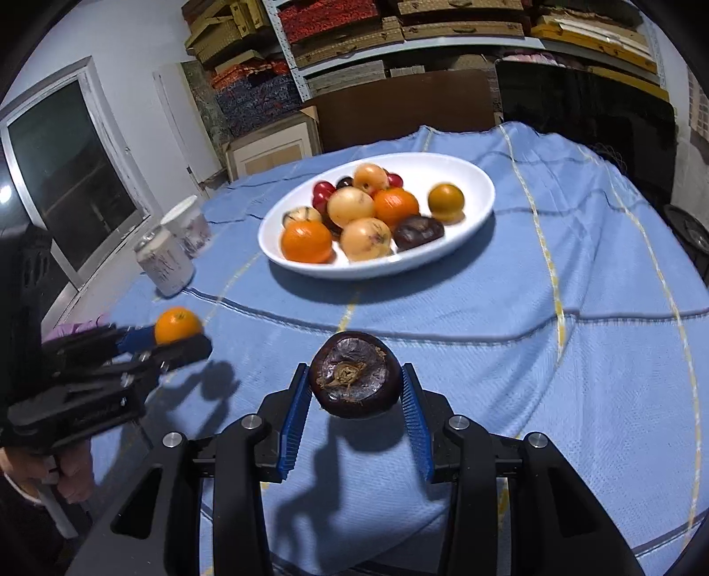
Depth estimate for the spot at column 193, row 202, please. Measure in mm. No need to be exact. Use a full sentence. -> In this image, the depth of the spot at column 193, row 202 is roughly 348 mm.
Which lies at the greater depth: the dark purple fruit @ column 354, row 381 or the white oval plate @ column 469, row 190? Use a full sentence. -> Between the dark purple fruit @ column 354, row 381 and the white oval plate @ column 469, row 190, the greater distance from the camera belongs to the white oval plate.
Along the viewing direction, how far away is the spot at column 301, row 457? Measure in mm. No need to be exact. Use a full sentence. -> The camera sees the spot at column 301, row 457 at a depth of 143 mm.
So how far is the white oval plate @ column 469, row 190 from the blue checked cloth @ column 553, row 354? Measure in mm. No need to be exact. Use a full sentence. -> The white oval plate @ column 469, row 190 and the blue checked cloth @ column 553, row 354 are 208 mm apart.
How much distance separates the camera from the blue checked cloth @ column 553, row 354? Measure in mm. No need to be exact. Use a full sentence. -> The camera is separated from the blue checked cloth @ column 553, row 354 by 120 mm.
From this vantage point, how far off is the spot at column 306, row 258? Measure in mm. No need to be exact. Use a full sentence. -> From where the picture was taken, the spot at column 306, row 258 is about 228 mm away.
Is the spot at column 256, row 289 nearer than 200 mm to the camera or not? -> no
